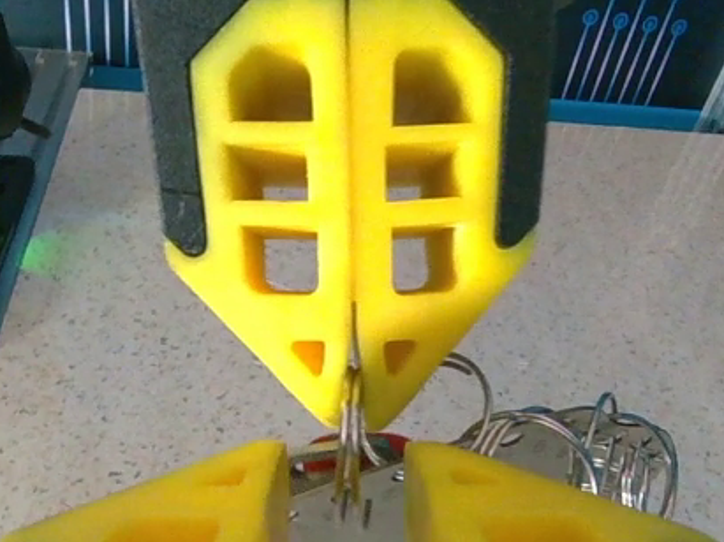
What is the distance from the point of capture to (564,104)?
30.27 inches

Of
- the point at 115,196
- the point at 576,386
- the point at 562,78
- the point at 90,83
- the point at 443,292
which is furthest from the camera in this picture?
the point at 562,78

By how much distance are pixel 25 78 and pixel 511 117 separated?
338 millimetres

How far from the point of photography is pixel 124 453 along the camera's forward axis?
0.327 m

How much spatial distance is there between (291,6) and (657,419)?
38.8cm

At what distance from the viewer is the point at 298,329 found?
0.097m

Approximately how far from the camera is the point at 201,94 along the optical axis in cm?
8.5

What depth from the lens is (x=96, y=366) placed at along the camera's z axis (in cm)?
36.2

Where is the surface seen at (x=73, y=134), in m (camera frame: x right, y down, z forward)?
(-0.232, -0.109, 0.537)

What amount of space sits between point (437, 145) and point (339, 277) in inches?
0.87

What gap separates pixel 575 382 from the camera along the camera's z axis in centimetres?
41.9

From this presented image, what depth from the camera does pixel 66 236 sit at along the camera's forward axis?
0.438m

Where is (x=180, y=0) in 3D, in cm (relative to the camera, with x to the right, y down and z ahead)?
(-2.2, -3.3, 8.1)

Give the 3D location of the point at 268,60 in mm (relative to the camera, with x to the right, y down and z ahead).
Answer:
(-12, -27, 86)

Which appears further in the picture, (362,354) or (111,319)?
(111,319)

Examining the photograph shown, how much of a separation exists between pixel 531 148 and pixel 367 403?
43mm

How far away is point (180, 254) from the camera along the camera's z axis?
3.64 inches

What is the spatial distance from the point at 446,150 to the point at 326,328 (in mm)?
29

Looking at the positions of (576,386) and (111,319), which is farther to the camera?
(576,386)

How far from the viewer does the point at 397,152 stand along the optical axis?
9.0cm

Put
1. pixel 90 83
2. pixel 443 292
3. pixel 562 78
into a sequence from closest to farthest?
pixel 443 292
pixel 90 83
pixel 562 78

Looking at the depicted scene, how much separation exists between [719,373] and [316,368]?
42.1 cm

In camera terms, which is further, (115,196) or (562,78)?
(562,78)
